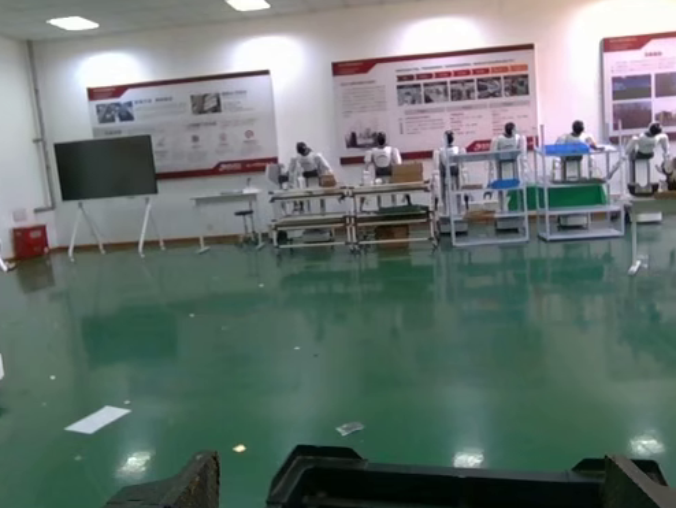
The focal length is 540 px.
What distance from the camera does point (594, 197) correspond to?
18.733 feet

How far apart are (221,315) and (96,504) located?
2.358 metres

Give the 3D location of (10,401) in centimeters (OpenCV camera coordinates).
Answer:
(-174.7, 78.9, 300.4)

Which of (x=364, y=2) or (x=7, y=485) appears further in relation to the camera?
(x=364, y=2)

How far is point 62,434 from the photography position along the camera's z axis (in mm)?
2577

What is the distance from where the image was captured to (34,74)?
8.060 meters

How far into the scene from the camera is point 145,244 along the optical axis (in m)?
7.977

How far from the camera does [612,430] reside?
84.26 inches

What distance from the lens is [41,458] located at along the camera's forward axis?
2382 mm

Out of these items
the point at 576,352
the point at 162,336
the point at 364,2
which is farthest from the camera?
the point at 364,2

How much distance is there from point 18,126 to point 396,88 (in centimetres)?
529.3

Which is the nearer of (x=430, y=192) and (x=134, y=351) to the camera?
(x=134, y=351)

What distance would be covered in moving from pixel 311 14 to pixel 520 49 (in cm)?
288.4

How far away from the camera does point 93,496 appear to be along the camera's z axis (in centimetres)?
204.9

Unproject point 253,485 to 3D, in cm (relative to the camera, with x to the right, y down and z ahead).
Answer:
(-30.6, 84.8, 201.5)

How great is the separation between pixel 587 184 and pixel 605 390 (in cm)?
378.5

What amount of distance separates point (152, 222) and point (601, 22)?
22.092ft

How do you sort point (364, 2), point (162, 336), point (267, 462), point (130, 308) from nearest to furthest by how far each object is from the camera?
1. point (267, 462)
2. point (162, 336)
3. point (130, 308)
4. point (364, 2)

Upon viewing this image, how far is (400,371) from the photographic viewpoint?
2.943 metres

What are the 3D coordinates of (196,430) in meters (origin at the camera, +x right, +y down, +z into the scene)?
(-0.634, 0.795, 2.488)

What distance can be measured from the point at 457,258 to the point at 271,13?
4335 mm

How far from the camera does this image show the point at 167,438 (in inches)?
96.13

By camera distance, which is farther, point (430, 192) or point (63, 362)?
point (430, 192)
